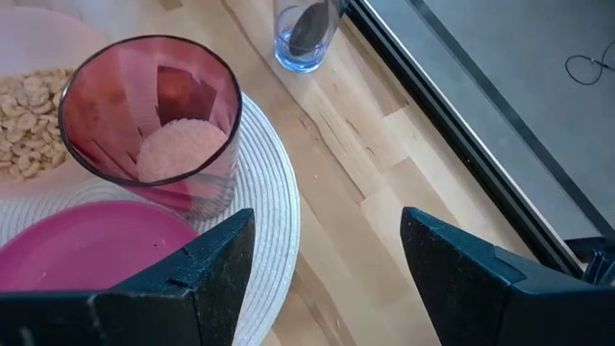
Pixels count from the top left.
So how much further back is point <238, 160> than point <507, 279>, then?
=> 10.3 inches.
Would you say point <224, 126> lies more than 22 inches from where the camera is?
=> No.
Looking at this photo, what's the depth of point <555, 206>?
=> 52.3 inches.
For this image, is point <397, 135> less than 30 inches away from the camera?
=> Yes.
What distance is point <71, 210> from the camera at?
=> 10.2 inches.
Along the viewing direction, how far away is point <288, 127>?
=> 13.7 inches.
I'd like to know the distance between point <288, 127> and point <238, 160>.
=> 2.6 inches.
